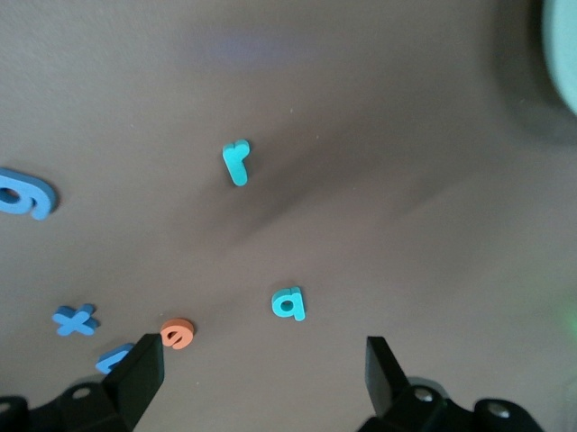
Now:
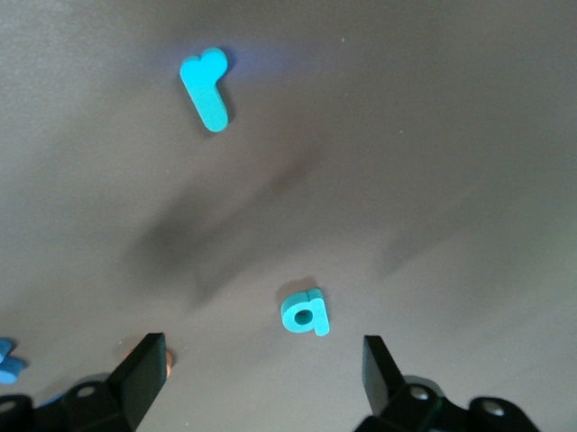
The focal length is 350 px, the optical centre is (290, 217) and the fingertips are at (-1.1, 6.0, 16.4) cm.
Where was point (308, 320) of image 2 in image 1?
[289, 309]
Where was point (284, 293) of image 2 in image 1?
[274, 289]
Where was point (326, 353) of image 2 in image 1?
[302, 334]
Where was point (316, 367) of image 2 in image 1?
[295, 345]
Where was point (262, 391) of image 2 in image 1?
[255, 360]
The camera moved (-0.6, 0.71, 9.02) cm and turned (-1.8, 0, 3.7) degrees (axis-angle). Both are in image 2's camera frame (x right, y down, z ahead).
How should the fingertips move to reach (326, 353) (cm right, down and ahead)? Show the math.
In image 1: (302, 334)
Lens distortion: small
Without the rotation = (302, 334) rotated by (1.8, 0, -3.7) degrees = (309, 321)
Parallax in y = 321 − 353 = -32 px
Pixels from centre = 321 − 217 = 104 px
Depth = (focal length × move down − pixels from centre × move ahead) ÷ parallax = (350 × 0.71 − 104 × 9.02) ÷ (-32) = (248.5 − 938.08) ÷ (-32) = -689.58 ÷ (-32) = 21.5 cm
Right of the camera = (x − centre x) × depth ÷ focal length = (326 − 290) × 21.5 ÷ 350 = 2.2 cm
Down from the camera = (y − centre y) × depth ÷ focal length = (353 − 217) × 21.5 ÷ 350 = 8.4 cm
Offset = (right, down, depth) − fingertips = (2.2, 8.4, 21.5) − (-1.1, 6.0, 16.4) = (3.3, 2.4, 5.1) cm
Would closing now pinch that exact spot? no
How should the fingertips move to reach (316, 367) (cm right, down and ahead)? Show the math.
In image 1: (295, 345)
Lens distortion: small
Without the rotation = (295, 345) rotated by (1.8, 0, -3.7) degrees = (303, 332)
Parallax in y = 332 − 367 = -35 px
Pixels from centre = 332 − 217 = 115 px
Depth = (focal length × move down − pixels from centre × move ahead) ÷ parallax = (350 × 0.71 − 115 × 9.02) ÷ (-35) = (248.5 − 1037.3) ÷ (-35) = -788.8 ÷ (-35) = 22.5 cm
Right of the camera = (x − centre x) × depth ÷ focal length = (316 − 290) × 22.5 ÷ 350 = 1.7 cm
Down from the camera = (y − centre y) × depth ÷ focal length = (367 − 217) × 22.5 ÷ 350 = 9.6 cm
Offset = (right, down, depth) − fingertips = (1.7, 9.6, 22.5) − (-1.1, 6.0, 16.4) = (2.8, 3.6, 6.1) cm
Would closing now pinch that exact spot? no
